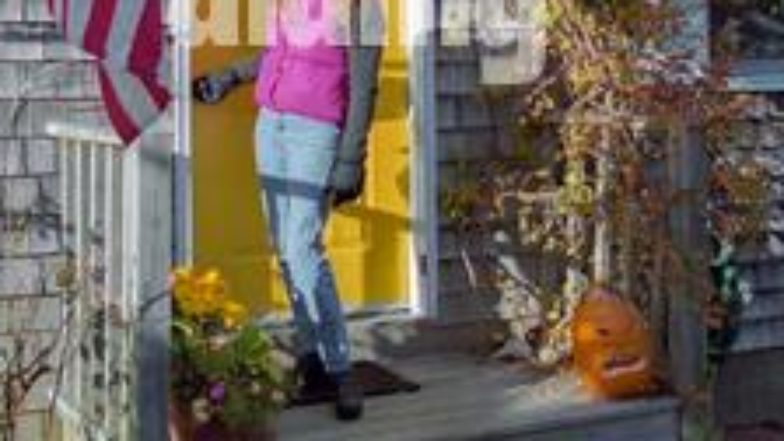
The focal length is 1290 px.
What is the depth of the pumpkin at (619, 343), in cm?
432.0
